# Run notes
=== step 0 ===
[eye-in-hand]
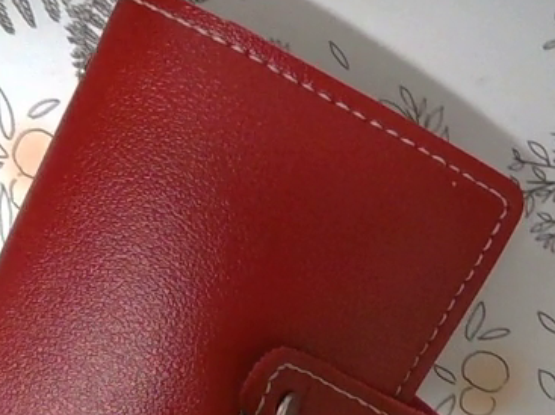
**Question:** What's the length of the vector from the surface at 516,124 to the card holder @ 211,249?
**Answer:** About 0.06 metres

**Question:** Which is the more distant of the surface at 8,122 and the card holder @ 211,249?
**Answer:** The surface at 8,122

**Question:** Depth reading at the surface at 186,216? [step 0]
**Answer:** About 0.10 metres

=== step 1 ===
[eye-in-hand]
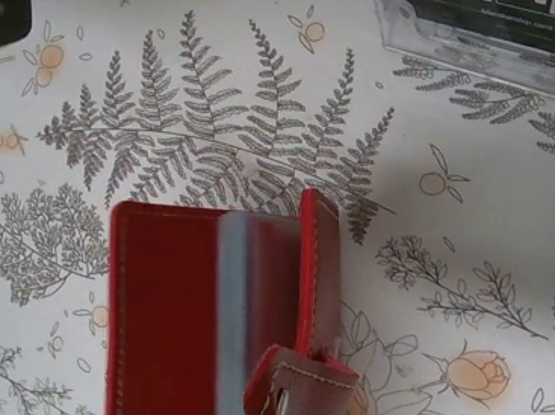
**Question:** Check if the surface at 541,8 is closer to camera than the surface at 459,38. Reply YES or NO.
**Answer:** YES

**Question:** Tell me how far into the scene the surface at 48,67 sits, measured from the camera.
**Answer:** About 0.27 metres

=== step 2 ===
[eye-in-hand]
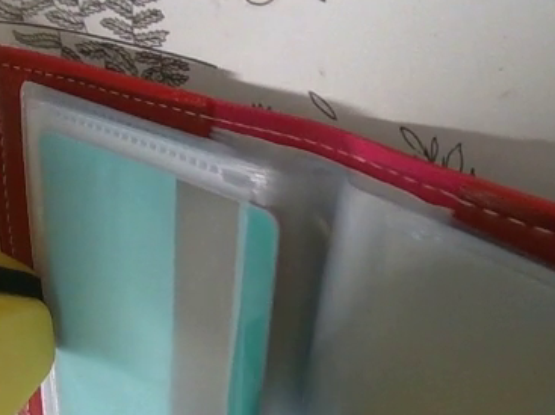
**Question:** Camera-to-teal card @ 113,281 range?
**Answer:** About 0.11 metres

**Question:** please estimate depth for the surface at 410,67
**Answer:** About 0.08 metres

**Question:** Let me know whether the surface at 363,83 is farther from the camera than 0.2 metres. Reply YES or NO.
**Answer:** NO

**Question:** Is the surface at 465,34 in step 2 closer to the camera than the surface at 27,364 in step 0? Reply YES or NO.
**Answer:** YES

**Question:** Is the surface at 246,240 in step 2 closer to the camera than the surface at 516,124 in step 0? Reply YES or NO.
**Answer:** YES

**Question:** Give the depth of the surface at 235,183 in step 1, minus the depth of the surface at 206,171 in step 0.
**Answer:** 0.14 metres

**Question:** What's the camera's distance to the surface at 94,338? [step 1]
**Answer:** About 0.24 metres

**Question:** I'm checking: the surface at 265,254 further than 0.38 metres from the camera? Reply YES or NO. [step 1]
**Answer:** NO

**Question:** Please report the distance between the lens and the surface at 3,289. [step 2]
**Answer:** About 0.12 metres

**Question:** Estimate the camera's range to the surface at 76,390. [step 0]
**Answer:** About 0.10 metres

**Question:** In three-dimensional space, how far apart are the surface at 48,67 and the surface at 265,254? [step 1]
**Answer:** About 0.17 metres

